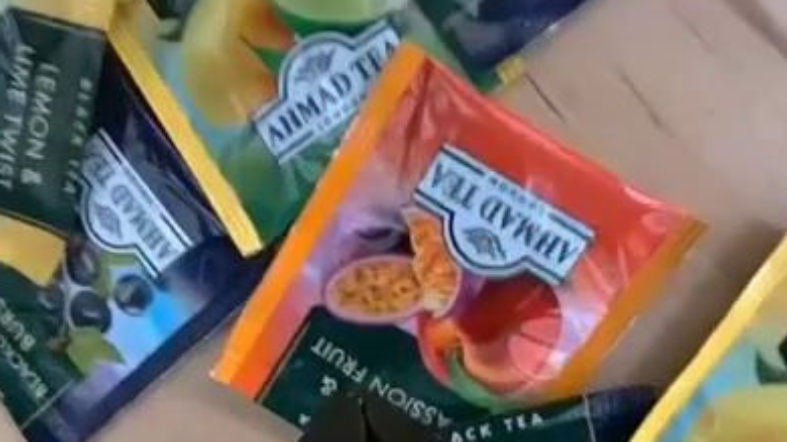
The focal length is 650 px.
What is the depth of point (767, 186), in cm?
11.9
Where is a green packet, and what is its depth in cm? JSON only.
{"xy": [265, 27], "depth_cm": 13.0}
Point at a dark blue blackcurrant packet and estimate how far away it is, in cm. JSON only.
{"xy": [67, 342], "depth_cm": 14.9}
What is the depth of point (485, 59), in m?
0.12
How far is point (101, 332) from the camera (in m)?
0.15
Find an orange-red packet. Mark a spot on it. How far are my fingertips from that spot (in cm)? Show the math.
Where the fingertips would meet: pixel (371, 422), depth ≈ 10.9 cm
Orange-red packet: pixel (477, 259), depth ≈ 12.6 cm
Ahead = object depth - fingertip depth = 12.6 - 10.9 = 1.7 cm
Right of the fingertips ≈ 2.2 cm
Down from the fingertips ≈ -2.9 cm
Total distance = sqrt(ahead^2 + right^2 + down^2) = sqrt(1.7^2 + 2.2^2 + (-2.9)^2) = 4.0 cm
